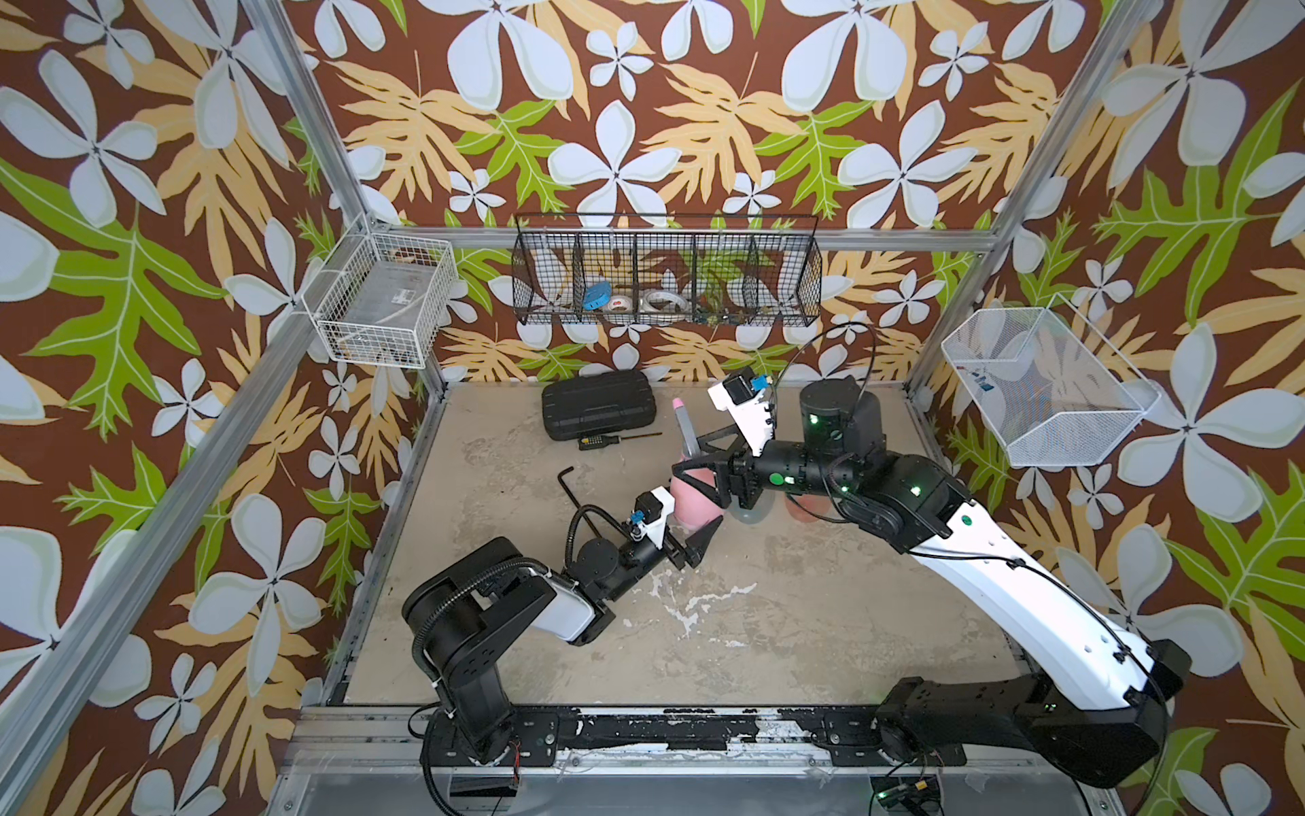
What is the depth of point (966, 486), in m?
1.083
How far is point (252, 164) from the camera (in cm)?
68.6
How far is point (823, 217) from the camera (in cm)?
93.7
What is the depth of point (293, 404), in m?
0.767
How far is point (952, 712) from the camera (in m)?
0.571
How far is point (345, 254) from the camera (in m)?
0.875
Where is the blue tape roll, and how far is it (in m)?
(597, 296), 0.966 m
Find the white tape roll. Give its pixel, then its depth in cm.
(661, 302), 100.5 cm
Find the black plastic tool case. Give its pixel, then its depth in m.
(612, 400), 1.129 m
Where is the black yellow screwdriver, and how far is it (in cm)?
(588, 442), 109.5 cm
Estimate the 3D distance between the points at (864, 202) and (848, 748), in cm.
91.8
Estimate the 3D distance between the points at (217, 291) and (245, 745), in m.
0.597
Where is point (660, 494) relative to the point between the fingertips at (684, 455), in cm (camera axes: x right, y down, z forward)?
-2.9, 5.6, 6.7
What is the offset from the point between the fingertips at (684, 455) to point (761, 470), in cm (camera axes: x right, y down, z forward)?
7.9, 1.3, -7.7
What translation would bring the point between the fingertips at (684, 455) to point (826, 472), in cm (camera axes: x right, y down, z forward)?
13.8, 1.3, -11.3
